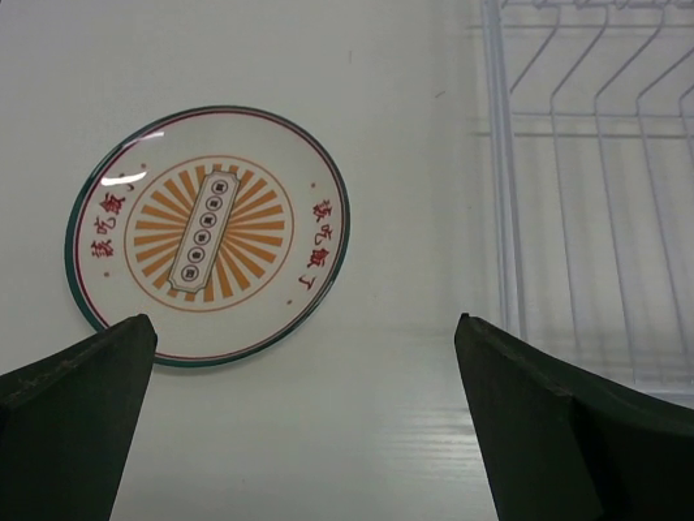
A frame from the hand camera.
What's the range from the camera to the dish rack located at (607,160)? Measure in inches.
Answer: 15 inches
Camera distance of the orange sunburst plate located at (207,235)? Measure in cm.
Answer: 36 centimeters
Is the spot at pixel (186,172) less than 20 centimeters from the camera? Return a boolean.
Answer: false
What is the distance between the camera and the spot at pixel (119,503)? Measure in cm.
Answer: 30 centimeters
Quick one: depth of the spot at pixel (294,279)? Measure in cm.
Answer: 35 centimeters
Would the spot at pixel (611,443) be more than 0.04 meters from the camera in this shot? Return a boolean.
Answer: true
